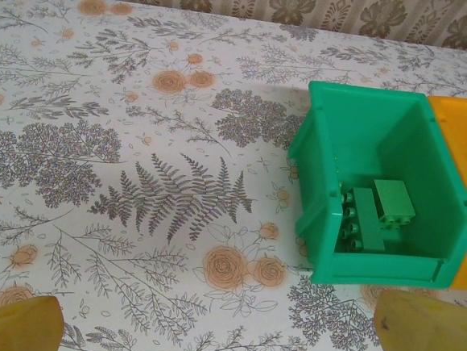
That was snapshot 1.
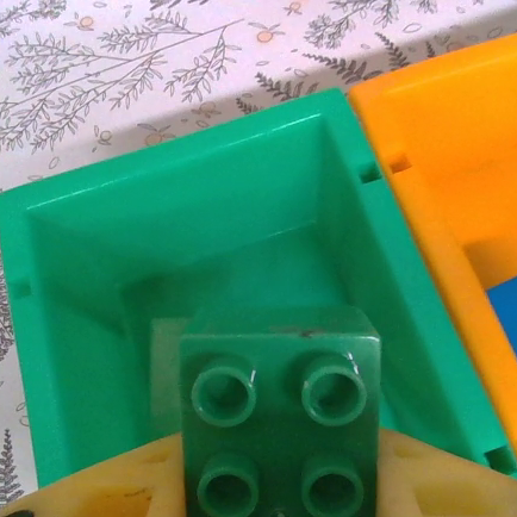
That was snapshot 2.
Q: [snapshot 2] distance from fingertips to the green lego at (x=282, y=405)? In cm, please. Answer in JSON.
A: {"answer_cm": 2.5}
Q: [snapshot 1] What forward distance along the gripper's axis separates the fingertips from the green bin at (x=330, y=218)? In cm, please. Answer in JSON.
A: {"answer_cm": 13.5}
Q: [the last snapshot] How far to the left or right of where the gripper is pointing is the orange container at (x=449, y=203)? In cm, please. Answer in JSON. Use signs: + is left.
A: {"left_cm": -8.1}
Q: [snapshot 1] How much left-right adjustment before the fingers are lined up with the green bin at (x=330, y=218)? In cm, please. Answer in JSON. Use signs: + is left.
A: {"left_cm": -8.7}
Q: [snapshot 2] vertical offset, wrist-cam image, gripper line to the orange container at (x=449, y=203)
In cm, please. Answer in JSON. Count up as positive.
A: {"up_cm": 1.1}
